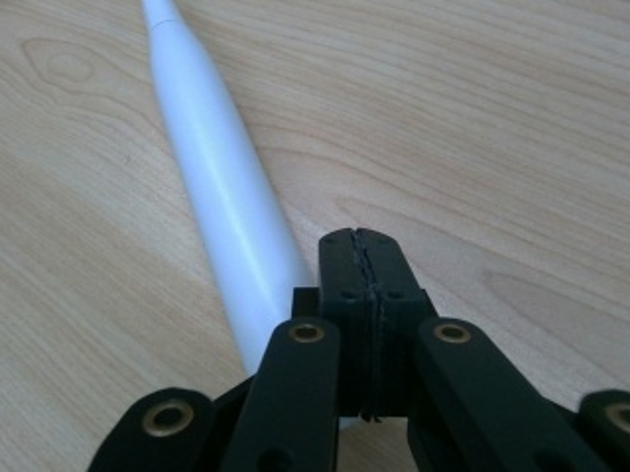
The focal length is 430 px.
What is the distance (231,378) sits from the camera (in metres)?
0.123

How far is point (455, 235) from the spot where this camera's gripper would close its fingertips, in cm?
3.8

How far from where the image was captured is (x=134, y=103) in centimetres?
16.8

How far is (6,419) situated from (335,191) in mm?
122

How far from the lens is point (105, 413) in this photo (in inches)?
4.90

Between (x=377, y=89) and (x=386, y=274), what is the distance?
0.092m

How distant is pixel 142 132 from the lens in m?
0.162

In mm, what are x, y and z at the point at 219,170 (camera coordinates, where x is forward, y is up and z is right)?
(131, 20, -29)

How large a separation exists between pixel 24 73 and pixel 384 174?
162 mm

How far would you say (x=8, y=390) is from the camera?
0.131m

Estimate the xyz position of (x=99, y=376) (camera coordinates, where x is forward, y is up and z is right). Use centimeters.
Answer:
(12.9, -4.2, -6.5)

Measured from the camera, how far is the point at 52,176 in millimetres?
160

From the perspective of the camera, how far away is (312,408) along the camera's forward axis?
54 mm

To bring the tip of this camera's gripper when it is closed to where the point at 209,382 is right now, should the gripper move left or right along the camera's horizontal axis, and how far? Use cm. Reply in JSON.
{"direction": "left", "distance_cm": 4.0}

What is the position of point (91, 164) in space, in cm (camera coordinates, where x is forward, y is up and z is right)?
(16.0, 2.7, -8.3)

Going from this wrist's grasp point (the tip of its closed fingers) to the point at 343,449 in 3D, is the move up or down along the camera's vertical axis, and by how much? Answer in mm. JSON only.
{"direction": "down", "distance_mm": 46}

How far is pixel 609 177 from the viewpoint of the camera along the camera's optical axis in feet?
0.423

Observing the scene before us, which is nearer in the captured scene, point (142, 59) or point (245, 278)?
point (245, 278)

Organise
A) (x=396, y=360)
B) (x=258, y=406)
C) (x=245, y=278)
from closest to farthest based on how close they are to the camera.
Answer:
(x=258, y=406)
(x=396, y=360)
(x=245, y=278)

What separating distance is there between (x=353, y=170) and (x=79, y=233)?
0.319 ft

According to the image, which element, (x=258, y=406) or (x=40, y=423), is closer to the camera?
(x=258, y=406)

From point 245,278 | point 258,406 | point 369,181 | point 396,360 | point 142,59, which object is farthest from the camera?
point 142,59

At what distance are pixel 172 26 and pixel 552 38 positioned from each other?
13.9 centimetres

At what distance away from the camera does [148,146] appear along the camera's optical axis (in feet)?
0.521

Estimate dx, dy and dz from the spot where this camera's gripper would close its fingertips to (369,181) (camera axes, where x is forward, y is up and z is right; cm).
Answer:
(2.8, 2.4, 0.8)

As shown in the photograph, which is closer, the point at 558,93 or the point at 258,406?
the point at 258,406

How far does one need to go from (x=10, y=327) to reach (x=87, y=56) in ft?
0.377
